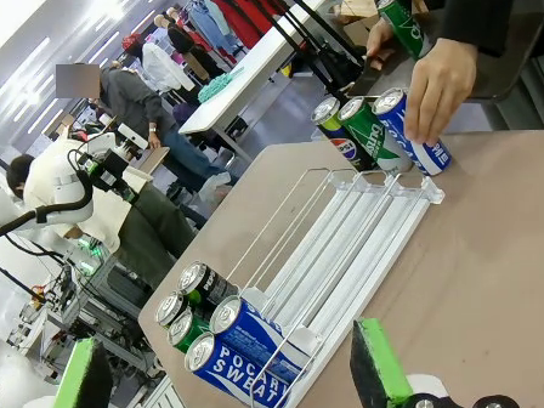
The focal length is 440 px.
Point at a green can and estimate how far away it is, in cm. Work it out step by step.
Location: (187, 327)
Opposite edges: (172, 345), (199, 318)
Span in the image = √((199 - 172)² + (345 - 318)²) = 38 px
True span ≈ 5.0 cm
Depth = focal length · true span / span in the image = 440 · 5.0 / 38 = 57.9 cm
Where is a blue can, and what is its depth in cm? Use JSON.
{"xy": [238, 323], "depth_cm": 47.9}
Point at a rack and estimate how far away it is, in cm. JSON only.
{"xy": [351, 228], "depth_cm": 65.7}
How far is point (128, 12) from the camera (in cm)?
427.5
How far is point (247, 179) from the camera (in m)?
1.154
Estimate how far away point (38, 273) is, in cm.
320.9
